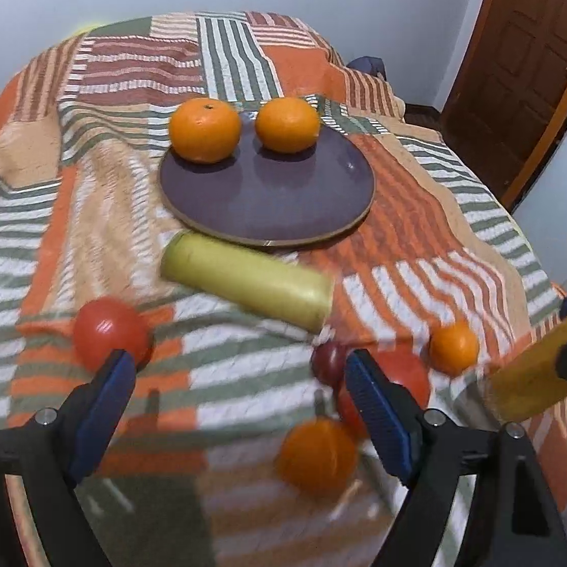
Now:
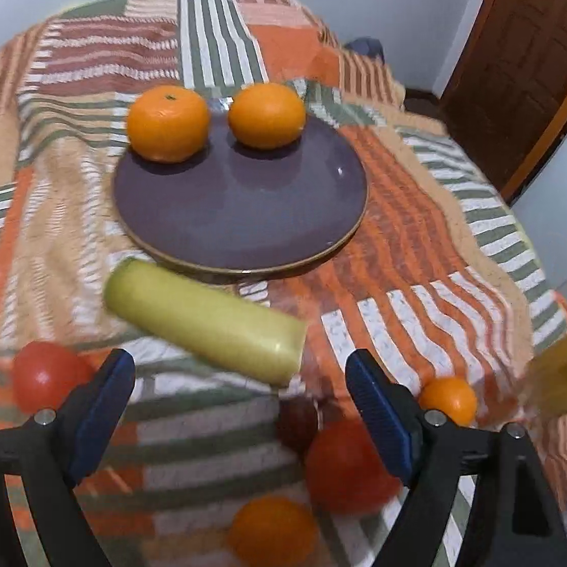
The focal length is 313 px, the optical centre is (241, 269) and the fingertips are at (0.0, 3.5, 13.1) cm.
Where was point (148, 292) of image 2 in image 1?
[200, 258]
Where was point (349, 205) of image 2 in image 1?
[359, 195]
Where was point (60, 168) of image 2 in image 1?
[107, 165]
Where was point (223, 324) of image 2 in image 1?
[268, 280]
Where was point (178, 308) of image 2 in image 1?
[227, 269]
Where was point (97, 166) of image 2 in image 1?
[143, 164]
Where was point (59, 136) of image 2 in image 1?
[104, 138]
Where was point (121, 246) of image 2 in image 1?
[171, 226]
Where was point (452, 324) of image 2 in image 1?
[452, 288]
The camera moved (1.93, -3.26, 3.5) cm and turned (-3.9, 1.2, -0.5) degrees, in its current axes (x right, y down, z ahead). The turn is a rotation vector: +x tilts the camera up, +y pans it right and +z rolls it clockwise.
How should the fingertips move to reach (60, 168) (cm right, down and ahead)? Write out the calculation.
In image 1: (107, 165)
Lens distortion: too large to triangulate
Depth ≈ 21.8 cm
Right of the camera ≈ -15.0 cm
Down from the camera ≈ -8.4 cm
From the fingertips = (right, down, depth) - fingertips = (-15.0, -8.4, 21.8) - (0.0, 3.5, 13.1) = (-15.0, -11.9, 8.7) cm
Between the fingers? no
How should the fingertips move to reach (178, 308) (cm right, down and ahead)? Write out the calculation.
In image 1: (227, 269)
Lens distortion: small
With the camera's turn undone = (227, 269) rotated by (3.9, -1.2, 0.5) degrees = (220, 247)
Parallax in y = 247 - 308 = -61 px
Pixels from centre = 247 - 269 = -22 px
Depth = (focal length · move down - pixels from centre · move ahead) / parallax = (313 · (-3.26) - (-22) · 3.5) / (-61) = (-1020.38 - (-77)) / (-61) = -943.38 / (-61) = 15.5 cm
Right of the camera = (x - centre x) · depth / focal length = (178 - 241) · 15.5 / 313 = -3.1 cm
Down from the camera = (y - centre y) · depth / focal length = (308 - 269) · 15.5 / 313 = 1.9 cm
From the fingertips = (right, down, depth) - fingertips = (-3.1, 1.9, 15.5) - (0.0, 3.5, 13.1) = (-3.1, -1.6, 2.4) cm
Between the fingers? no
